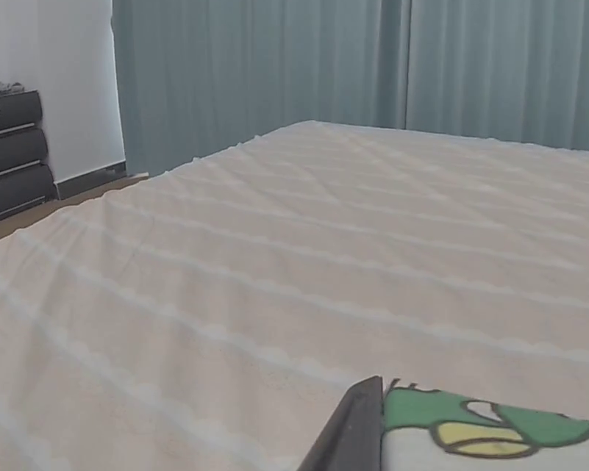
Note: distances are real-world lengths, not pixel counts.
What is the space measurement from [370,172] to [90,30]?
1870mm

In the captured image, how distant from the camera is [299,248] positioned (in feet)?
1.438

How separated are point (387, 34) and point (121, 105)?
1510 mm

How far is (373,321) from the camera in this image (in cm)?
31.2

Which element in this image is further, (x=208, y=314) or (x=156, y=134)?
(x=156, y=134)

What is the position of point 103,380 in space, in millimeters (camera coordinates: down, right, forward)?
(105, -141, 268)

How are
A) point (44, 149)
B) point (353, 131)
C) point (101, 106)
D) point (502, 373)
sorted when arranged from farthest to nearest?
1. point (101, 106)
2. point (44, 149)
3. point (353, 131)
4. point (502, 373)

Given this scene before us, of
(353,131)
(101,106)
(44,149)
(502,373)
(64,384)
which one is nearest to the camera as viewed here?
(502,373)

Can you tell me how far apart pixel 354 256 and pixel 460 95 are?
105.7cm

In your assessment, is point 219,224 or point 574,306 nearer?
point 574,306

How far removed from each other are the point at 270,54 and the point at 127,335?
1416mm

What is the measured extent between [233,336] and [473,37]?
1256 mm

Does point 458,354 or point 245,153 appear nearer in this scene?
point 458,354

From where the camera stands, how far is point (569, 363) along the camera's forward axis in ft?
0.764

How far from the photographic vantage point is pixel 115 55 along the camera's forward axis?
1902mm

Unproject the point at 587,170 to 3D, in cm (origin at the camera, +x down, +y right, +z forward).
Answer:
(-13.0, 63.0, 66.0)

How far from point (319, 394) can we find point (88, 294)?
253 mm

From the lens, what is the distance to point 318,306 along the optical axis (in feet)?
1.111

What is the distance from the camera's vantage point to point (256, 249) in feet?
1.452

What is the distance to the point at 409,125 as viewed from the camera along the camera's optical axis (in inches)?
51.92

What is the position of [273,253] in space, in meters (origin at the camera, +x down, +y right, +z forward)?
(0.020, -0.024, 0.430)

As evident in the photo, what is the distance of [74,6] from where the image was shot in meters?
1.640

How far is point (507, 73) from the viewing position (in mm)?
1076
